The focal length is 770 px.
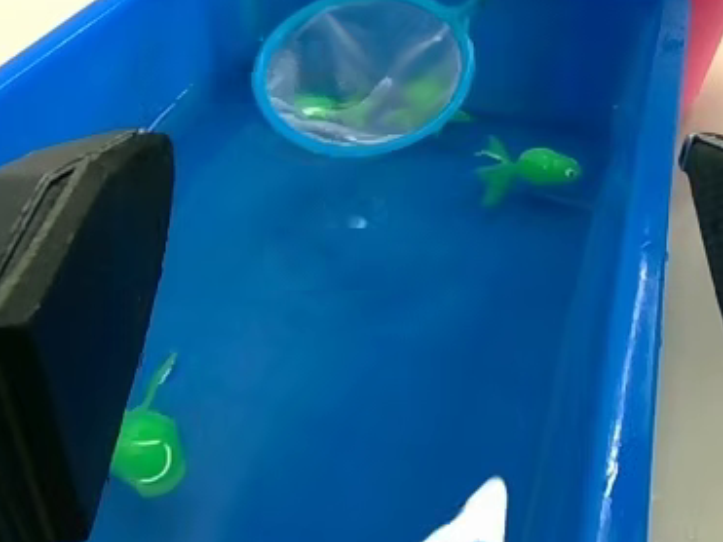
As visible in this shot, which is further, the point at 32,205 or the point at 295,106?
the point at 295,106

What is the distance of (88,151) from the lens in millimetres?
77

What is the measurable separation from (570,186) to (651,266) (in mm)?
125

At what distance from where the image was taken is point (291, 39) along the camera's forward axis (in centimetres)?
28.1

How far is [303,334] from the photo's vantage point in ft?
0.794

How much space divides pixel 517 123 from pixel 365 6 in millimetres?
75

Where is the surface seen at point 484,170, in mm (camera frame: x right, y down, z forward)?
(48, -39, 295)

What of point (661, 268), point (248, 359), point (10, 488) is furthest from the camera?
point (248, 359)

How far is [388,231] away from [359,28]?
77 mm

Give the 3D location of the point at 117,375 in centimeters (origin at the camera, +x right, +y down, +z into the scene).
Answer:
(-2.4, 1.0, 7.8)

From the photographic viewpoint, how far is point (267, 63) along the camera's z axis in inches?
10.89

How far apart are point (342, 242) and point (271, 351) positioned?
5.2 cm

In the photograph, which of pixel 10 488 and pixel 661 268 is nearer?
pixel 10 488

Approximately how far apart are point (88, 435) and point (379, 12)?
9.19 inches

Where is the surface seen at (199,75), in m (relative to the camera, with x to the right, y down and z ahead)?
(-0.068, -0.082, 0.316)

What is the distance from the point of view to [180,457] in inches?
8.06

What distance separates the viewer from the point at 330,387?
0.746 ft

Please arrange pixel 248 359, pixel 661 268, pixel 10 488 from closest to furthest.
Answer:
pixel 10 488 → pixel 661 268 → pixel 248 359

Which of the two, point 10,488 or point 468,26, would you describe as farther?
point 468,26

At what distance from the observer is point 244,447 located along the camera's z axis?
213 millimetres

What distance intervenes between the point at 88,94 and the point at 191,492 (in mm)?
137

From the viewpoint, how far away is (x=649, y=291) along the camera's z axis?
0.162 metres

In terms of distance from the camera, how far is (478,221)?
0.905 feet
